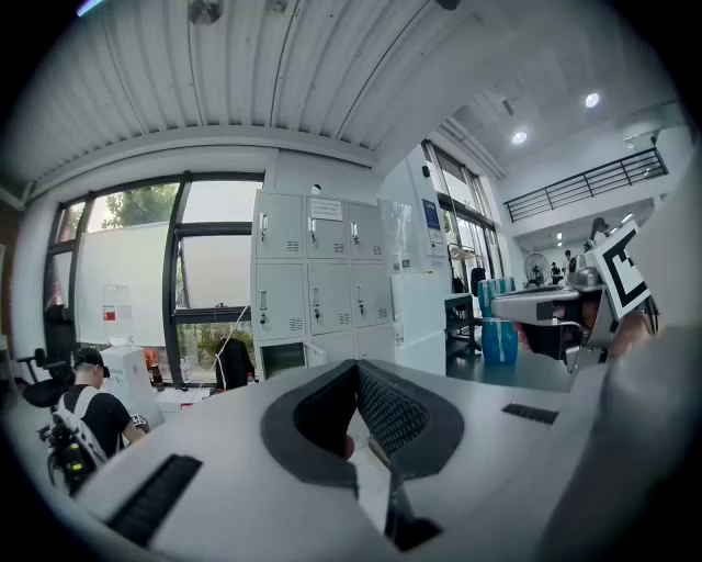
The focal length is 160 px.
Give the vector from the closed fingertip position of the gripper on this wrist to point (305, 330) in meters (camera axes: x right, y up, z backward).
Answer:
(-0.273, -0.234, -0.782)

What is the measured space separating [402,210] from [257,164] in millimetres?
1585

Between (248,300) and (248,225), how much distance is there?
0.735 metres

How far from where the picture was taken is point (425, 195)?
2.213 meters

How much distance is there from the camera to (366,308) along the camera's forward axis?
1.068 meters

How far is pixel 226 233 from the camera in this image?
136.4 centimetres

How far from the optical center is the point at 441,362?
121.3 centimetres

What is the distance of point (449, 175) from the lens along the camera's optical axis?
11.060 feet

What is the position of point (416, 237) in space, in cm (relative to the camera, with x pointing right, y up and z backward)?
(56.5, 37.7, -138.5)

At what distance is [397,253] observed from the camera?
1244mm

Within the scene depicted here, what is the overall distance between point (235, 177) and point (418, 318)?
7.615ft

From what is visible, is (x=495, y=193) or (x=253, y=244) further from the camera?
(x=495, y=193)

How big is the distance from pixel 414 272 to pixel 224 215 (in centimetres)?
190.5

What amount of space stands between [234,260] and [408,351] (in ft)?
5.678

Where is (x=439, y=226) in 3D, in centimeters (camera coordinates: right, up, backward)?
(128.7, 79.4, -222.3)

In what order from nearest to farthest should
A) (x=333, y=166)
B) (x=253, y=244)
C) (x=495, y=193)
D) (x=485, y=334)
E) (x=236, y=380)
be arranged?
(x=253, y=244) < (x=236, y=380) < (x=485, y=334) < (x=333, y=166) < (x=495, y=193)

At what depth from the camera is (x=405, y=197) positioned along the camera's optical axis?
2040mm

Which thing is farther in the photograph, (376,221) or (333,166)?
(333,166)

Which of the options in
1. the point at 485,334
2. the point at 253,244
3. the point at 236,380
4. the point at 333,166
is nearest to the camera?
the point at 253,244

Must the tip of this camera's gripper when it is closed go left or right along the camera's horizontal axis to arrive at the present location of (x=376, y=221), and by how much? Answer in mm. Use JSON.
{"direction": "right", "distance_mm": 176}

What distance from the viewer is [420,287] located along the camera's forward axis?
1.201m

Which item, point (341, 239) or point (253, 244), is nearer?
point (253, 244)

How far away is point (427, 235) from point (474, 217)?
2661 millimetres

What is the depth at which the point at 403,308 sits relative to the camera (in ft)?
3.624

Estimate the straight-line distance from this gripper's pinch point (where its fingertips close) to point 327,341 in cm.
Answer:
89.4

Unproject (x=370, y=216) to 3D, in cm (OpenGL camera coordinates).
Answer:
(13.2, 47.2, -117.9)

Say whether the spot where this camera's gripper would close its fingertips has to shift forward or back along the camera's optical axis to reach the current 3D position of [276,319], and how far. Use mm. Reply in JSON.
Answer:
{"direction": "forward", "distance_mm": 726}
